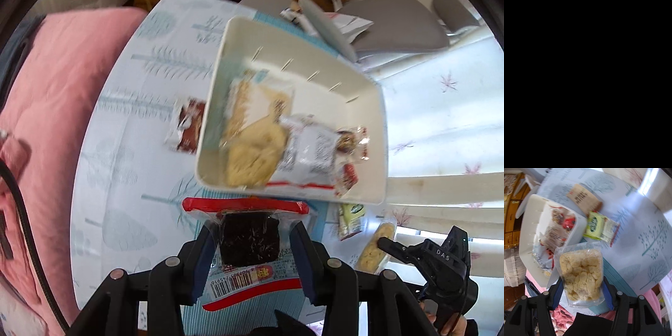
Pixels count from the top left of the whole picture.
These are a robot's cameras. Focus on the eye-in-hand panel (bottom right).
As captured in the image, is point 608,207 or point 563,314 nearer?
point 608,207

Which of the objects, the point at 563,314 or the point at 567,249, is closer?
the point at 567,249

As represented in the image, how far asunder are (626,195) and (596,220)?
0.120m

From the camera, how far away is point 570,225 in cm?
19.9

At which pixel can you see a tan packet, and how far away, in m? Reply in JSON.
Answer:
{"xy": [583, 197], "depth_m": 0.190}

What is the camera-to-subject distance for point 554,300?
0.064 meters

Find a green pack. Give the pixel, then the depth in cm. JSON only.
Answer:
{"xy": [596, 226], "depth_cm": 18.4}

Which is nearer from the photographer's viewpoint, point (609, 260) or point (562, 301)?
point (609, 260)

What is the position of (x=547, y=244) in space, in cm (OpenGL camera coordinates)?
(-13.3, 2.5, -23.9)

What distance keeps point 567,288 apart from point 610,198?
0.233 m

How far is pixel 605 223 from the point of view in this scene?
185 mm

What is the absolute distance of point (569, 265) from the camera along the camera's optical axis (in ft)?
0.316

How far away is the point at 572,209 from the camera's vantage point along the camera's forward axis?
0.224 meters

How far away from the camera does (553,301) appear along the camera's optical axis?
60mm

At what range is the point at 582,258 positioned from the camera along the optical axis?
0.309 ft

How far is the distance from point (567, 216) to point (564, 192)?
0.120 metres

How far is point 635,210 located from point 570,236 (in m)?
0.179

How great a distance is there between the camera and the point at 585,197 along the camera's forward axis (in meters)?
0.188

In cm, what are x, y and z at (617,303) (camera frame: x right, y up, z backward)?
(2.9, -4.9, -6.0)
